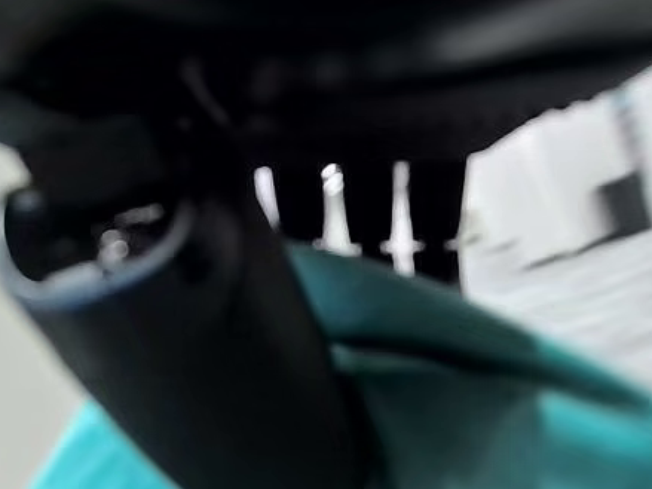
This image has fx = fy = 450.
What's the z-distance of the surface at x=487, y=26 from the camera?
Its depth is about 6.0 cm.
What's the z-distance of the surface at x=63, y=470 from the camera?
Its depth is about 10.1 cm.
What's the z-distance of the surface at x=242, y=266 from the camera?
Its depth is about 7.5 cm.
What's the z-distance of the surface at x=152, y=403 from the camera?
Its depth is about 7.9 cm.
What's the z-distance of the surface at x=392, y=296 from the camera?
Its depth is about 10.7 cm.
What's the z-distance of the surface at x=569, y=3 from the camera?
Its depth is about 5.9 cm.
